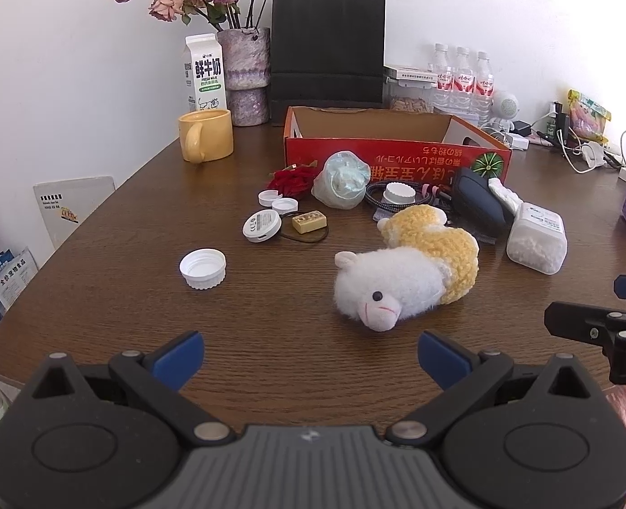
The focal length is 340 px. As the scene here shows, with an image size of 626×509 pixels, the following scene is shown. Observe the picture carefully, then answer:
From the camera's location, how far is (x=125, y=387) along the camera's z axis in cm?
7.4

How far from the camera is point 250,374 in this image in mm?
212

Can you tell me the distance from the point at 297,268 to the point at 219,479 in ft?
0.861

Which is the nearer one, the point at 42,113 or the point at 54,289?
the point at 54,289

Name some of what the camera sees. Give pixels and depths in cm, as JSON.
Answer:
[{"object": "dark brown wooden table", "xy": [132, 237], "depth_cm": 35.0}]

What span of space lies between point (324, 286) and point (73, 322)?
0.748 feet

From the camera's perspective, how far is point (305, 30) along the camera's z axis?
2.049 ft

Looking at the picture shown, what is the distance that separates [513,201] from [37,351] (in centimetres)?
52.7

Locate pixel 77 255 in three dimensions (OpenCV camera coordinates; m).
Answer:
(-0.272, 0.002, 0.320)

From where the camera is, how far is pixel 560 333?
143 mm

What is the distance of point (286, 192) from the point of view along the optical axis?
1.306ft

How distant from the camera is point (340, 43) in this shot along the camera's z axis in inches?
25.08

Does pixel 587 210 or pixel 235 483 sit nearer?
pixel 235 483

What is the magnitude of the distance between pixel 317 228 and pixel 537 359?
25.1cm

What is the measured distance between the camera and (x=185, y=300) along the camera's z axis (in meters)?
0.268

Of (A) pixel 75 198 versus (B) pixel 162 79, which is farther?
(A) pixel 75 198

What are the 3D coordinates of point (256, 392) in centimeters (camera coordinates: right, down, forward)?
(-3.6, 8.8, 20.1)

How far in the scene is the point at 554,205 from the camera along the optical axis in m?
0.437
